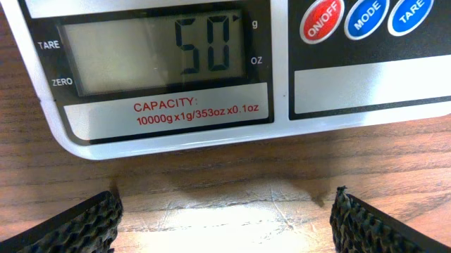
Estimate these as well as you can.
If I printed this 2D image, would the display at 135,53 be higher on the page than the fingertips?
Yep.
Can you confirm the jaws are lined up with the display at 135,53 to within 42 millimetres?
Nope.
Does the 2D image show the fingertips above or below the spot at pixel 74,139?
Below.
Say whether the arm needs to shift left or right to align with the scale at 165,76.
Left.
